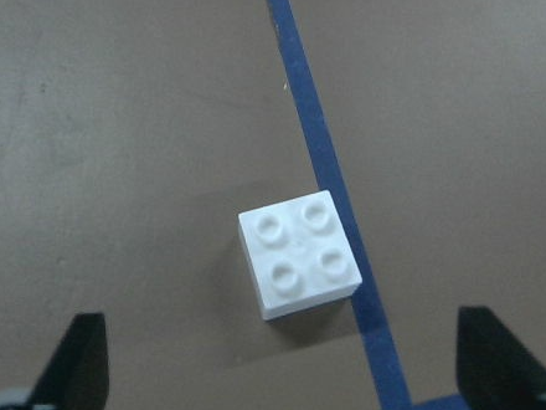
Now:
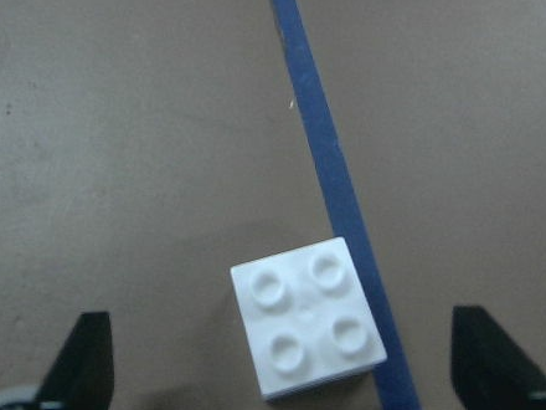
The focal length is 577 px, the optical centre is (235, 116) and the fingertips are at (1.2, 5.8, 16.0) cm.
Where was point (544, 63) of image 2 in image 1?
[494, 55]
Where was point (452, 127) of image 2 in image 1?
[417, 106]
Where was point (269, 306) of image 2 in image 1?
[270, 242]
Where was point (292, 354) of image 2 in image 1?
[288, 278]
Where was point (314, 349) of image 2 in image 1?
[305, 274]
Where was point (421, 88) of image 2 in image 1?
[392, 75]
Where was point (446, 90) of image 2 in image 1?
[413, 76]
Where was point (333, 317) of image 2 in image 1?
[320, 250]
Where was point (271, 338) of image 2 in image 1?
[272, 266]
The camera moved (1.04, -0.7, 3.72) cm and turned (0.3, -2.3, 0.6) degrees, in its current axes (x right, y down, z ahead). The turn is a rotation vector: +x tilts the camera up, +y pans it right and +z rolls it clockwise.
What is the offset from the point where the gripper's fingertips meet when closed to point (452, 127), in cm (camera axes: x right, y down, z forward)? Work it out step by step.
Same point in image 1: (417, 106)
Lens distortion: small
With the camera's turn undone = (417, 106) rotated by (-0.3, 2.3, -0.6) degrees = (443, 107)
Shift in y = 107 - 127 = -20 px
Pixels from centre = 107 - 116 = -9 px
Depth = (focal length * move down - pixels from centre * move ahead) / shift = (577 * (-0.7) - (-9) * 3.72) / (-20) = (-403.9 - (-33.48)) / (-20) = -370.42 / (-20) = 18.5 cm
Right of the camera = (x - centre x) * depth / focal length = (452 - 235) * 18.5 / 577 = 7.0 cm
Down from the camera = (y - centre y) * depth / focal length = (127 - 116) * 18.5 / 577 = 0.4 cm
Offset = (right, down, depth) - fingertips = (7.0, 0.4, 18.5) - (1.2, 5.8, 16.0) = (5.8, -5.4, 2.5) cm
Would the fingertips close on that exact spot? no
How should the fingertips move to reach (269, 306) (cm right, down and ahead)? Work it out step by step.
Same point in image 1: (270, 242)
Lens distortion: small
With the camera's turn undone = (270, 242) rotated by (-0.3, 2.3, -0.6) degrees = (295, 245)
Shift in y = 245 - 306 = -61 px
Pixels from centre = 245 - 116 = 129 px
Depth = (focal length * move down - pixels from centre * move ahead) / shift = (577 * (-0.7) - 129 * 3.72) / (-61) = (-403.9 - 479.88) / (-61) = -883.78 / (-61) = 14.5 cm
Right of the camera = (x - centre x) * depth / focal length = (269 - 235) * 14.5 / 577 = 0.9 cm
Down from the camera = (y - centre y) * depth / focal length = (306 - 116) * 14.5 / 577 = 4.8 cm
Offset = (right, down, depth) - fingertips = (0.9, 4.8, 14.5) - (1.2, 5.8, 16.0) = (-0.3, -1.0, -1.5) cm
Would the fingertips close on that exact spot? maybe
